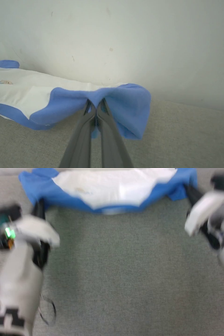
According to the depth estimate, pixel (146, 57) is 304 mm from the camera.
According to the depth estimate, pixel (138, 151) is 180 mm from the camera.
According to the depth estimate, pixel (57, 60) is 364 mm from the camera.
